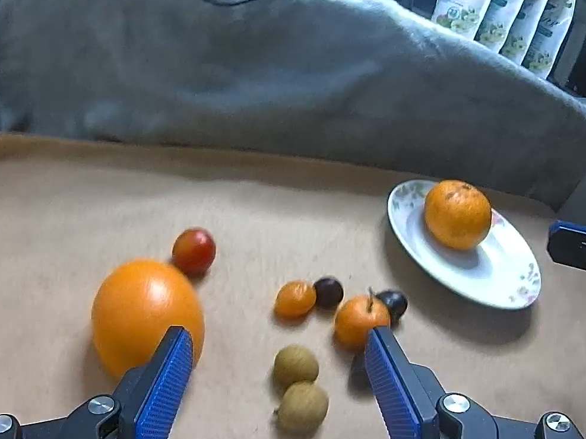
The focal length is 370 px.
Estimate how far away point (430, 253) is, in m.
0.327
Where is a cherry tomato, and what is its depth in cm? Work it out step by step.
Position in the image: (193, 250)
Edges: (175, 240), (212, 262)
Span in the image = √((212 − 175)² + (262 − 240)²) = 43 px
Physical span ≈ 3.0 cm
Distance = focal length × physical span / span in the image = 370 × 3.0 / 43 = 25.8 cm
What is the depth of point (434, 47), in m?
0.301
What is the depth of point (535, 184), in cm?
44.9
